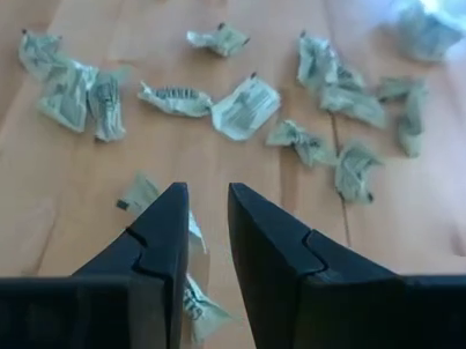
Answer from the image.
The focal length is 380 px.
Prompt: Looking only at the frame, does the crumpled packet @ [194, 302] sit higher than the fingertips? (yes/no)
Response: no

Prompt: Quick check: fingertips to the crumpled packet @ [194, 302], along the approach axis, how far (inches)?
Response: 2.1 inches

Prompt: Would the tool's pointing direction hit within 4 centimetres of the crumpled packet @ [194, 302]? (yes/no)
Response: no

